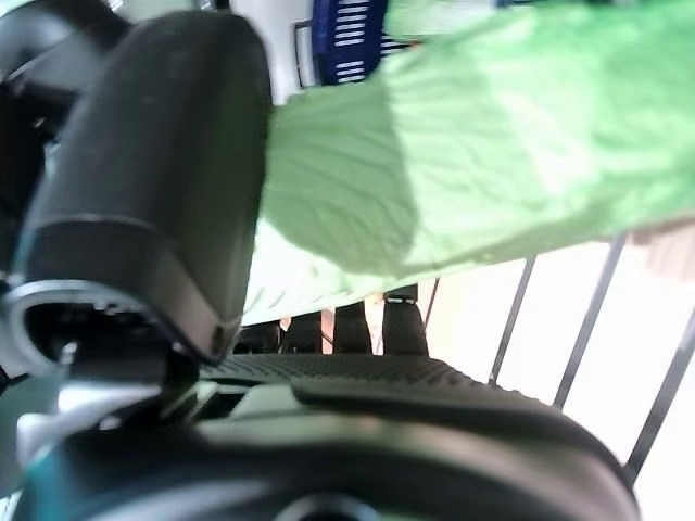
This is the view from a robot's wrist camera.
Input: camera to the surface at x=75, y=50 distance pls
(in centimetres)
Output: Approximately 14.7 centimetres.
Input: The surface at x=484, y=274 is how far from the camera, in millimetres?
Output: Approximately 427 millimetres.
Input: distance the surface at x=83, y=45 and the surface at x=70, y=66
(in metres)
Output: Approximately 0.011 metres.
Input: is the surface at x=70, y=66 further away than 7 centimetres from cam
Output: Yes.
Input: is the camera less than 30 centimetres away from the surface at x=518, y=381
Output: No.
